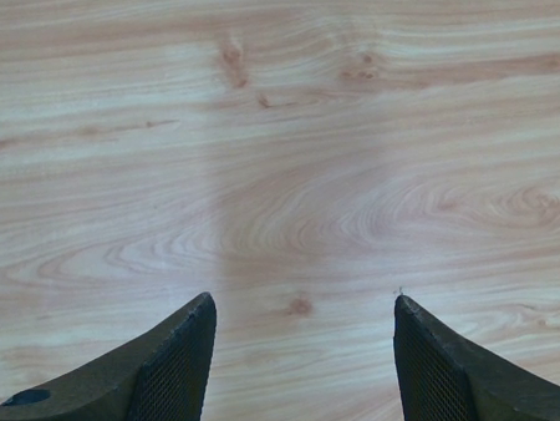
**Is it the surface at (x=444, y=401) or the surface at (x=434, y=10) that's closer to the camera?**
the surface at (x=444, y=401)

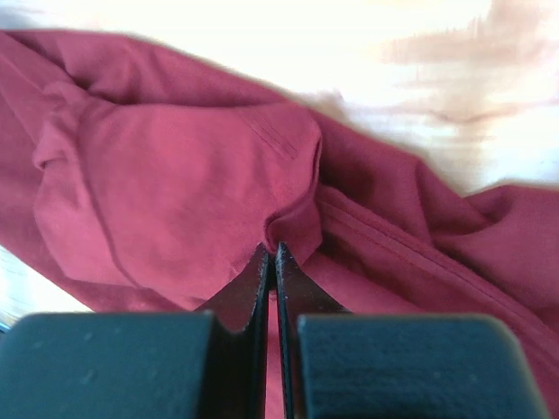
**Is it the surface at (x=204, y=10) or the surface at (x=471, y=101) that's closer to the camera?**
the surface at (x=471, y=101)

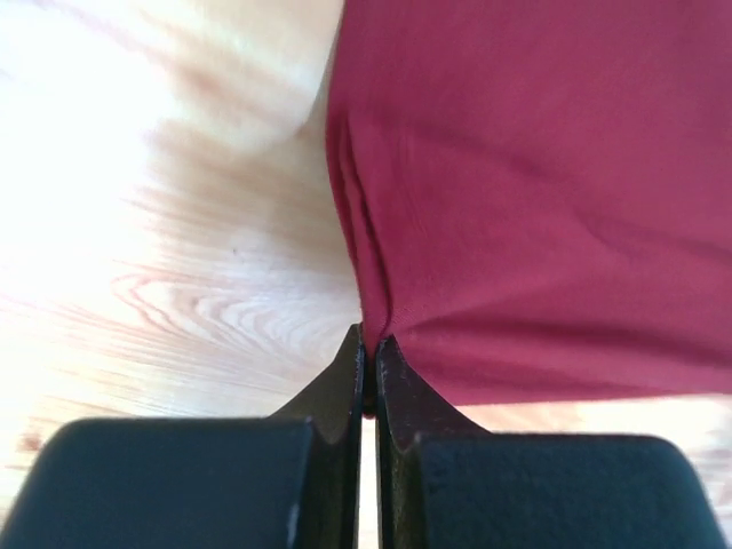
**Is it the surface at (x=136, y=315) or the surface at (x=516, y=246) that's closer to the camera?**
the surface at (x=136, y=315)

